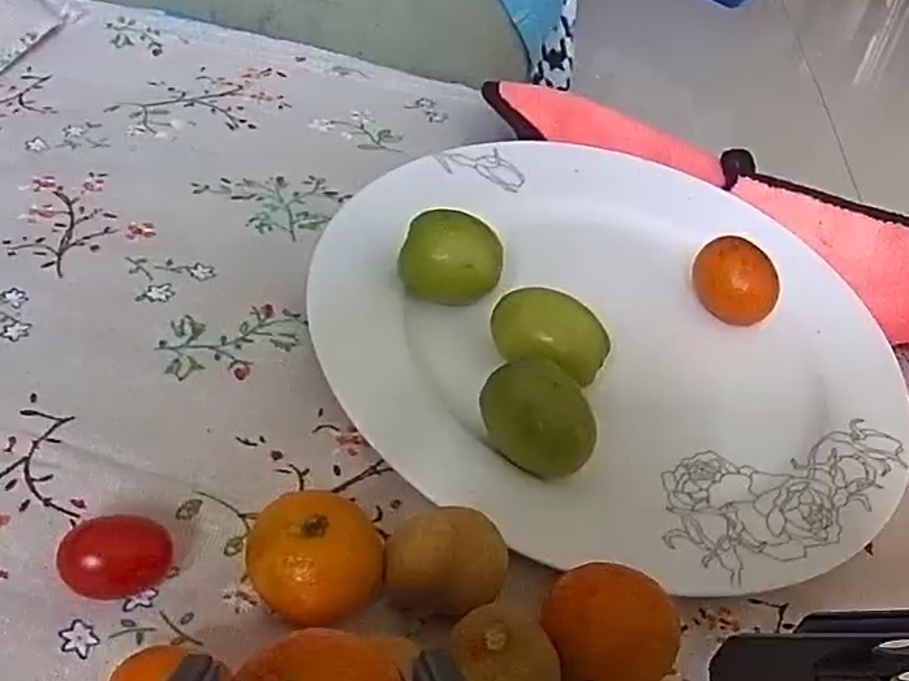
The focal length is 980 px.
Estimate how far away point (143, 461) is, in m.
0.253
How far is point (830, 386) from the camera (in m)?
0.298
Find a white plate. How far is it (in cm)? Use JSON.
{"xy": [753, 456], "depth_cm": 27.9}
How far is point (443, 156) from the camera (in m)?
0.352
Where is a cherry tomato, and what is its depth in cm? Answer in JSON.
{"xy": [110, 556], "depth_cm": 21.8}
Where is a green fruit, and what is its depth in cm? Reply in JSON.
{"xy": [535, 322], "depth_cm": 27.7}
